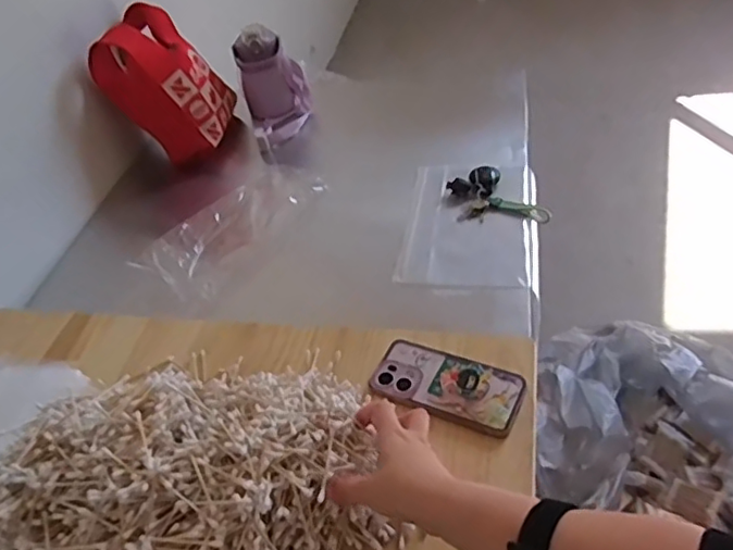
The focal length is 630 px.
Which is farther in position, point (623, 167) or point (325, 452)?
point (623, 167)

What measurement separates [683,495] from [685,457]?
79 mm

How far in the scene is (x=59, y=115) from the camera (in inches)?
42.56

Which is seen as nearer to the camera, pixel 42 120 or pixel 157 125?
pixel 42 120

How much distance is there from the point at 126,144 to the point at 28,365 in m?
0.563

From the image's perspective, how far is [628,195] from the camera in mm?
1632

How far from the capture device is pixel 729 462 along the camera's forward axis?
101.1cm

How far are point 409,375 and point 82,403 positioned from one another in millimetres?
334

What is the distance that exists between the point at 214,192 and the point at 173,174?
8.9cm

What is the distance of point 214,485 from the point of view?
1.687 feet

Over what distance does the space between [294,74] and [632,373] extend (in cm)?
87.6

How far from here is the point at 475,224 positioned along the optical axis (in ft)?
3.155

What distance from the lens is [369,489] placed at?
0.488 m

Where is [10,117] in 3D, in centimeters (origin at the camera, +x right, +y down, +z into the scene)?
(-56.5, -24.9, 99.6)

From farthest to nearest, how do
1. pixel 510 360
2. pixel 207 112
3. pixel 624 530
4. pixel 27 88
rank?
pixel 207 112
pixel 27 88
pixel 510 360
pixel 624 530

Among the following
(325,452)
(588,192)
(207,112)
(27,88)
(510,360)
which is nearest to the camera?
(325,452)

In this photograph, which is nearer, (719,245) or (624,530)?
(624,530)

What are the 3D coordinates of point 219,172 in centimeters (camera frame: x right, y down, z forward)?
(-29.6, -20.7, 126.3)

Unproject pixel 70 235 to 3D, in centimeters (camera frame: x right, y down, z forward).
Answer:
(-50.4, -6.8, 106.9)

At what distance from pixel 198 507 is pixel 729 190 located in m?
1.670

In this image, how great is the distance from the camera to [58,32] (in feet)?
3.532

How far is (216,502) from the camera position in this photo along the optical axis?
1.635ft

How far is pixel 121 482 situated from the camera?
51.3cm
